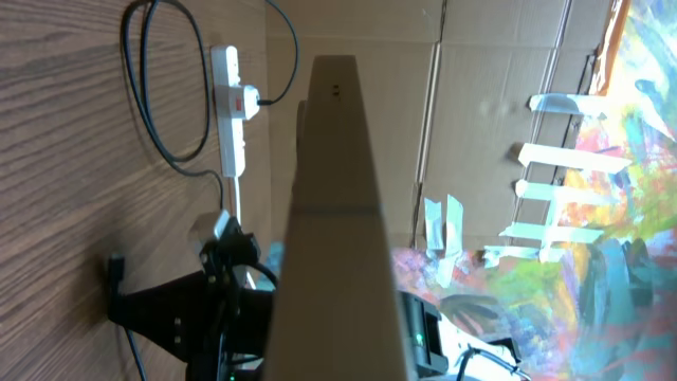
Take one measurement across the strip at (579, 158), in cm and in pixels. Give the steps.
Actual span ≈ 33.4 cm
Edge pixels: (520, 153), (629, 163)
Span in the image = sqrt((629 - 520)^2 + (163 - 153)^2) = 109 px
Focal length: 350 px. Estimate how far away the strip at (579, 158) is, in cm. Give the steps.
Distance from the camera = focal length * actual span / span in the image = 350 * 33.4 / 109 = 107.2 cm
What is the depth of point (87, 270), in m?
0.27
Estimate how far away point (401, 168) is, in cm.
101.8
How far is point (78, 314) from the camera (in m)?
0.26
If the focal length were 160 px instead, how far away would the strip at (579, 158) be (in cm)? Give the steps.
Distance from the camera = focal length * actual span / span in the image = 160 * 33.4 / 109 = 49.0 cm
